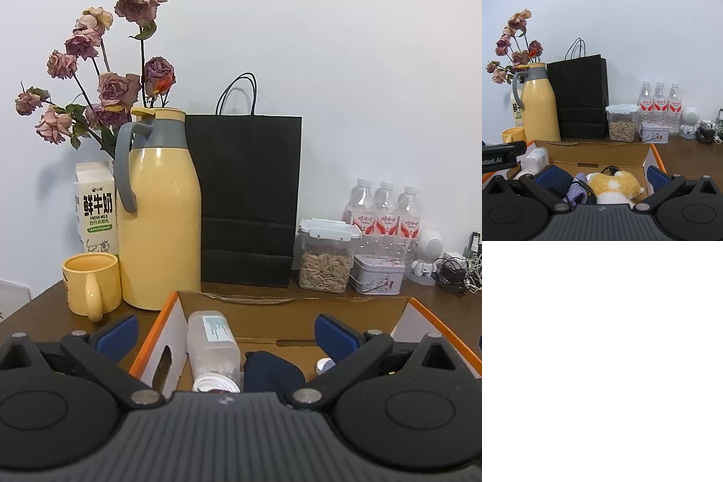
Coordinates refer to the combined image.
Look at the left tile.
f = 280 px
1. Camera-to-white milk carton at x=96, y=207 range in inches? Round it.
18 inches
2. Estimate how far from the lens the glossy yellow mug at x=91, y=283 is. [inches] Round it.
13 inches
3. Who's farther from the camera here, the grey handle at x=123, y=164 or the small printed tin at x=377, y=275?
The small printed tin
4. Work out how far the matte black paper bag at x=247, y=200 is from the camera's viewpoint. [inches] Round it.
20 inches
